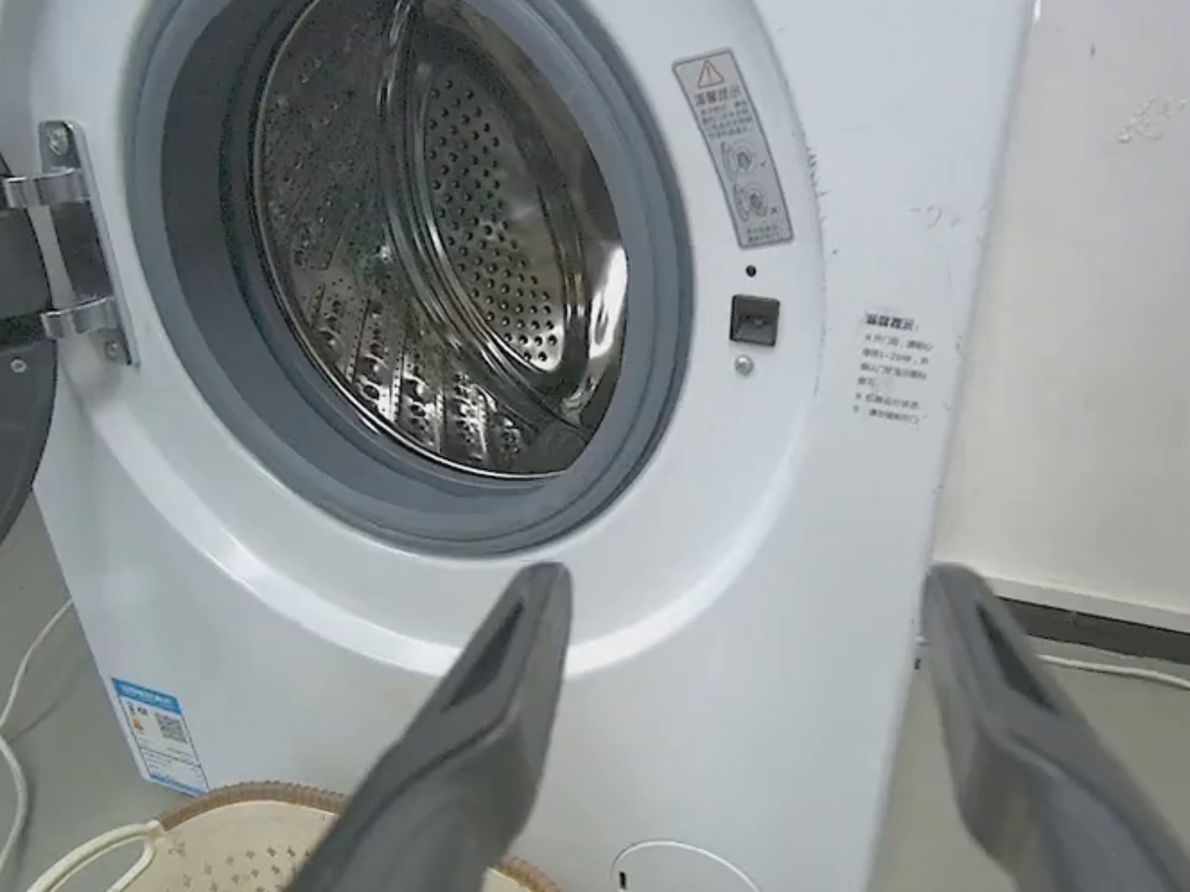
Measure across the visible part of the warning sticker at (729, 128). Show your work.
Physical span ≈ 8.1 cm
Edges: (702, 56), (773, 244)
Span in the image = sqrt((773 - 702)^2 + (244 - 56)^2) = 201 px
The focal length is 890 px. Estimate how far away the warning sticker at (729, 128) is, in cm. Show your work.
Distance from the camera = focal length * physical span / span in the image = 890 * 8.1 / 201 = 35.9 cm
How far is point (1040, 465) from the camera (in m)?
0.942
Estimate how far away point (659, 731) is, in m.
0.523
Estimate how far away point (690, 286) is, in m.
0.420
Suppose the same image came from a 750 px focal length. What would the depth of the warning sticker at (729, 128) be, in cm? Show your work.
Distance from the camera = focal length * physical span / span in the image = 750 * 8.1 / 201 = 30.2 cm
